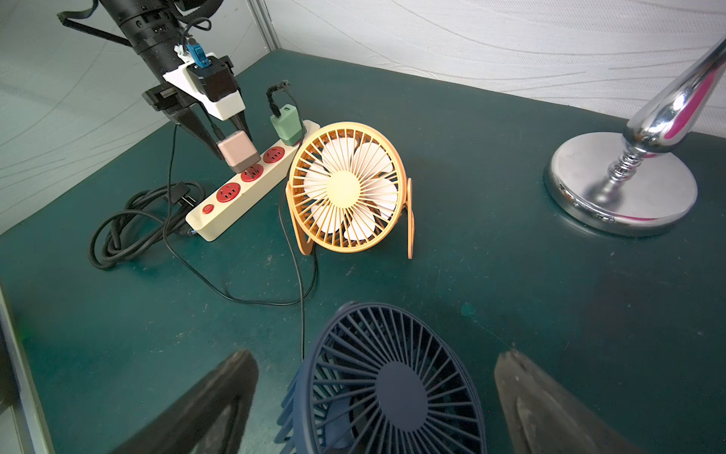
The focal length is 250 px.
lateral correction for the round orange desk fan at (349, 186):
left
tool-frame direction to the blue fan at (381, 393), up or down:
down
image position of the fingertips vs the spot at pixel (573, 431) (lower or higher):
higher
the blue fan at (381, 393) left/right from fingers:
0.7 cm right
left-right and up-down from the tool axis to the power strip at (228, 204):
21.5 cm left, then 6.0 cm down
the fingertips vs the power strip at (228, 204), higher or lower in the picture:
lower
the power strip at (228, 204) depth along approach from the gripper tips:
29.0 cm
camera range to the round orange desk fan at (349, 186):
28.8 cm
